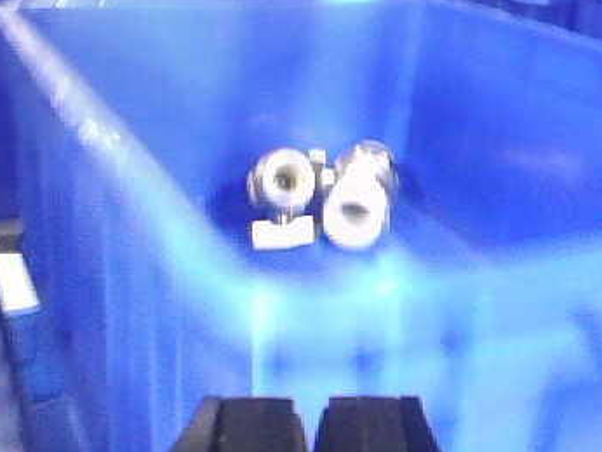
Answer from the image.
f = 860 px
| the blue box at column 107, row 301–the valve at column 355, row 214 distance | 249 mm |
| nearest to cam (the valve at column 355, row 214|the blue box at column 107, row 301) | the blue box |
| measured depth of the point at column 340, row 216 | 566 mm |
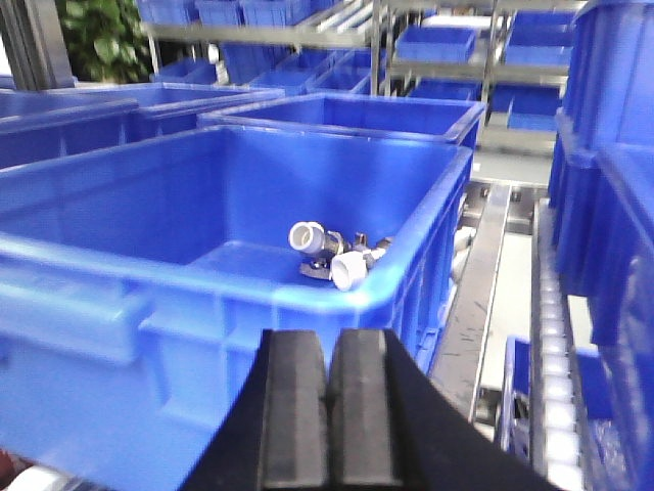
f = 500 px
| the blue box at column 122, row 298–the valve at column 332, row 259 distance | 365 mm |
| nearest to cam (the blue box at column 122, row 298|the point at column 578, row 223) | the blue box at column 122, row 298 |
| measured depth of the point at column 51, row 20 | 1061 mm |
